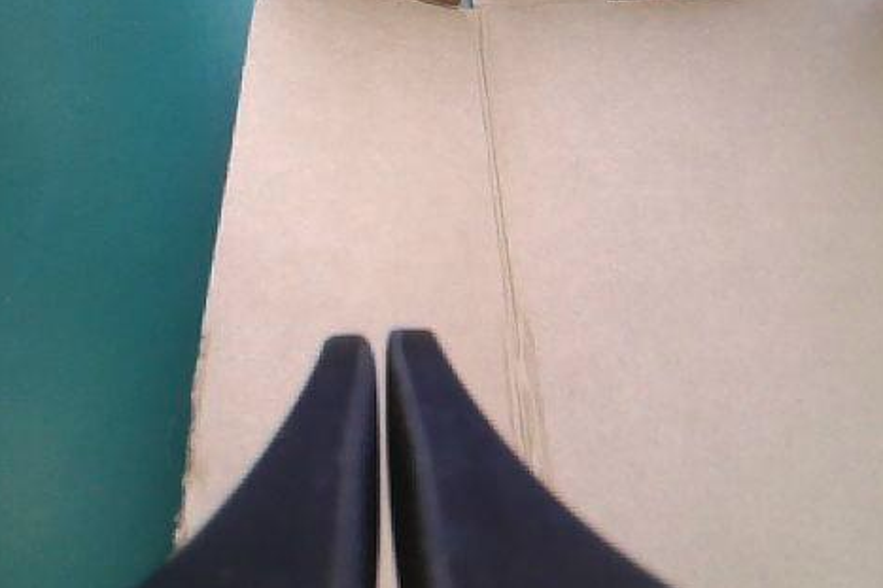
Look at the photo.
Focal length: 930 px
find the forward offset of the box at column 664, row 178 from the fingertips along the gripper's pointing direction
A. 22.1 cm B. 13.0 cm C. 7.6 cm
A
L/R offset to the box from the tips?
A. right 11.0 cm B. left 11.0 cm
A
